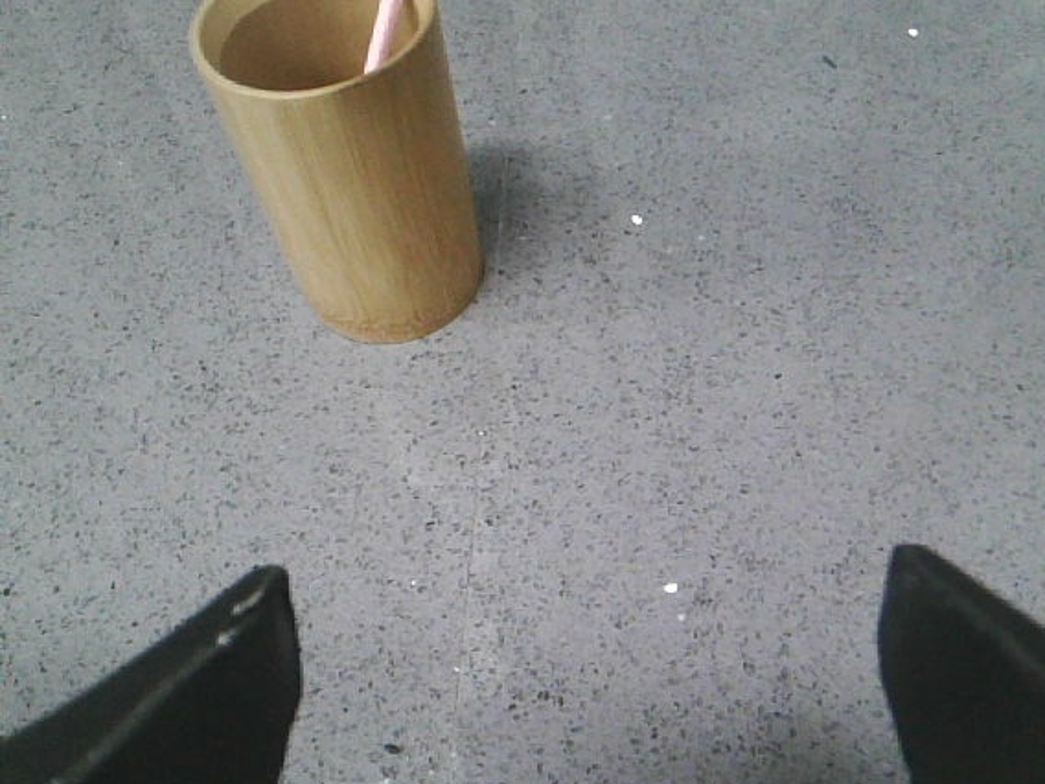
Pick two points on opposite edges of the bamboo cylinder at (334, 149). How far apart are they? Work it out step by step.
Physical span ≈ 7.5 cm
Opposite edges: (245, 166), (458, 126)
Span in the image = √((458 - 245)² + (166 - 126)²) = 217 px
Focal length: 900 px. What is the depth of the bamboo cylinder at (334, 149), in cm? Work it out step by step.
Depth = focal length · physical span / span in the image = 900 · 7.5 / 217 = 31.1 cm
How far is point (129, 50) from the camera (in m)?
0.507
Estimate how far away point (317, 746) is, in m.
0.294
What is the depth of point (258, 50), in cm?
32.3
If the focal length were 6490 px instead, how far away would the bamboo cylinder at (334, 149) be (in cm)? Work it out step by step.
Depth = focal length · physical span / span in the image = 6490 · 7.5 / 217 = 224.3 cm
